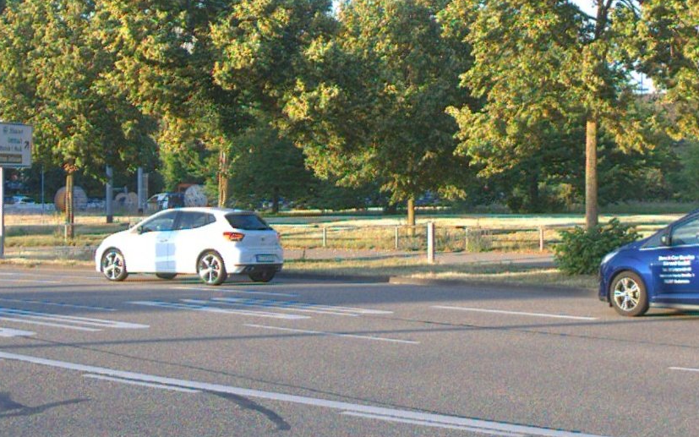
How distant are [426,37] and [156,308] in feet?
65.6

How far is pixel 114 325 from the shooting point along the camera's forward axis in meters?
17.0

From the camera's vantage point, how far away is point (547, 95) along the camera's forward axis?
2830 centimetres

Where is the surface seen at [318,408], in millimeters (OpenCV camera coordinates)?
(-237, 1352, 10236)

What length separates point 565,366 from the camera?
13.1 meters

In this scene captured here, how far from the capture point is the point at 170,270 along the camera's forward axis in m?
26.5

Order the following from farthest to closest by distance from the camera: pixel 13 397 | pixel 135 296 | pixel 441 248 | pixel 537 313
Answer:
pixel 441 248
pixel 135 296
pixel 537 313
pixel 13 397

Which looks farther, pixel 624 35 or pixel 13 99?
pixel 13 99

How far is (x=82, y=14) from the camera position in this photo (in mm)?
43854

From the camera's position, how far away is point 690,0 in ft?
82.0

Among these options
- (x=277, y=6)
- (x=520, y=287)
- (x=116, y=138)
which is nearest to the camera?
(x=520, y=287)

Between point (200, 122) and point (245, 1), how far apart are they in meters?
3.13

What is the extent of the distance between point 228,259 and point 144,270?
2.08 meters

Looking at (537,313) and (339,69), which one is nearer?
(537,313)

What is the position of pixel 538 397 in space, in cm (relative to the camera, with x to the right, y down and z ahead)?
(152, 137, 1103)

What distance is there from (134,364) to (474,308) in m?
8.67

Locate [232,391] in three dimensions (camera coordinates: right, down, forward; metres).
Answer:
(-0.93, 1.31, 10.84)

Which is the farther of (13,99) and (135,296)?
(13,99)

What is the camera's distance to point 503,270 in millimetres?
29908

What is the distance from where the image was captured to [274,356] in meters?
13.7

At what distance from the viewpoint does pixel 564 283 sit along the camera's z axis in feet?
81.7

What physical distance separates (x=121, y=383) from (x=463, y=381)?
2.93 m

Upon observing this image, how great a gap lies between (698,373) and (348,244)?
26.8 metres
